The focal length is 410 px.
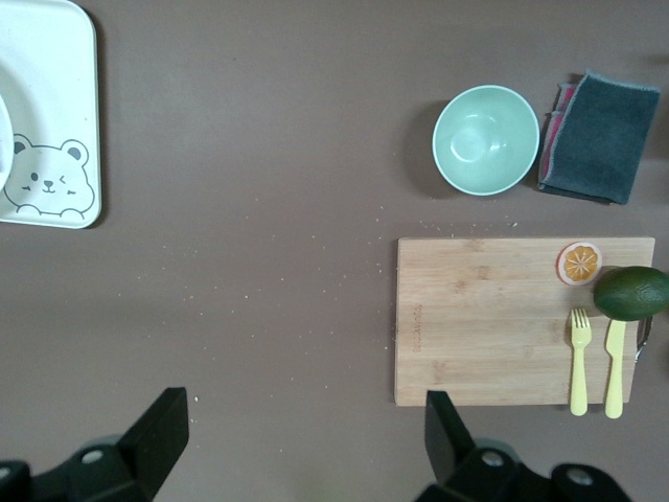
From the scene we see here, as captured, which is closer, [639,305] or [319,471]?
[639,305]

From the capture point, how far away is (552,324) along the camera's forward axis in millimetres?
536

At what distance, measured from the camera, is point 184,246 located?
1.741ft

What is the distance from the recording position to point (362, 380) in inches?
22.40

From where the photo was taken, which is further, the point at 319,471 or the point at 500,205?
the point at 319,471

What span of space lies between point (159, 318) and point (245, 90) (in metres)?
0.322

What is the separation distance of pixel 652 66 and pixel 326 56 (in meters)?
0.391

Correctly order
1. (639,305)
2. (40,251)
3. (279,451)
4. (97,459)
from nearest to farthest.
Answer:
(97,459) < (639,305) < (40,251) < (279,451)

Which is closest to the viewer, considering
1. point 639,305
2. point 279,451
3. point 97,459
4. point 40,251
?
point 97,459

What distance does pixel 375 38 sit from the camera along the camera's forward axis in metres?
0.476

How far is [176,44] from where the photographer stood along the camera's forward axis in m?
0.479

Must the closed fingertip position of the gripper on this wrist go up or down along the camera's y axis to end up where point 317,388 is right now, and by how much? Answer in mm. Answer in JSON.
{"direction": "down", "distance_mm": 133}

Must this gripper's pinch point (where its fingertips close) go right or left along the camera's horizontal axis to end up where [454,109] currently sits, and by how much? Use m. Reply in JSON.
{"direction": "right", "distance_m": 0.144}

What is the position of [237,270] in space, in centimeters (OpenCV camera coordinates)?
(-13.2, 2.3, 53.7)

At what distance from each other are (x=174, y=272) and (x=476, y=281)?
39.8 centimetres

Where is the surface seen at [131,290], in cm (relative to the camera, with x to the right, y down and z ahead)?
(-27.9, 5.1, 54.4)

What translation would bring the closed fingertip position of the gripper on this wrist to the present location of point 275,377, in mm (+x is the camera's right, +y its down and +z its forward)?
(-76, 115, 406)

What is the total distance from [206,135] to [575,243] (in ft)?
1.592

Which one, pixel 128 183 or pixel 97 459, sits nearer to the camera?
pixel 97 459

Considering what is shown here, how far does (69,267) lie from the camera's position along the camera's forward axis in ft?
1.765

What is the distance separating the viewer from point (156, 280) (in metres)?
0.541

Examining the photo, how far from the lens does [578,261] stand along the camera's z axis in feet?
1.690

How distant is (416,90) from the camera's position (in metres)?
0.488

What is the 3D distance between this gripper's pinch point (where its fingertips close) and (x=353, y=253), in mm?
372

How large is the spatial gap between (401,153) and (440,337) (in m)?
0.247

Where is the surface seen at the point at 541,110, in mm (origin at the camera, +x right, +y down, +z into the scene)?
(251, -174, 492)

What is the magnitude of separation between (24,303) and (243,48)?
451mm
